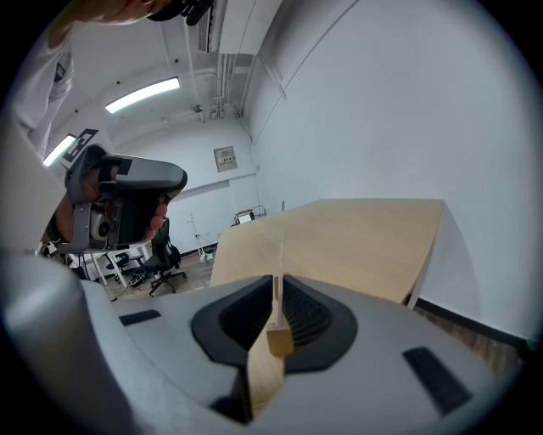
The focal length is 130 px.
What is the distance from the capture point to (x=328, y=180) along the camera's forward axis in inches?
42.52

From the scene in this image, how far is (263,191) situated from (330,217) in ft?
7.755

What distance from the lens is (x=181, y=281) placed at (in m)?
1.628

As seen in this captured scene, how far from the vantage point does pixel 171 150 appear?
2.215m

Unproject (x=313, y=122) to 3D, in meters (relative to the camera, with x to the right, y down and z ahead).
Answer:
(0.360, -0.834, 0.989)

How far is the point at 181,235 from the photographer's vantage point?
2604 mm

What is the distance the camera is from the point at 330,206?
2.737 ft

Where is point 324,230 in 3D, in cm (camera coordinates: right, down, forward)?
(18.9, 5.9, 45.8)

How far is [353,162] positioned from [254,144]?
2285 mm

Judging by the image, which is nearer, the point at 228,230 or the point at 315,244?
the point at 315,244

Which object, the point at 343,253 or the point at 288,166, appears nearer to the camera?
the point at 343,253

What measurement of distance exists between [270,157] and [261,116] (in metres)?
0.729

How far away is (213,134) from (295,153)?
2.214 m

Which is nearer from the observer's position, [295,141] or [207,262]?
[295,141]

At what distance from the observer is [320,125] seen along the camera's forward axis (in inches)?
36.78

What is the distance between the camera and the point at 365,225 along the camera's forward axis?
0.400 metres

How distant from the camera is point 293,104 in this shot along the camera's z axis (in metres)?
1.113
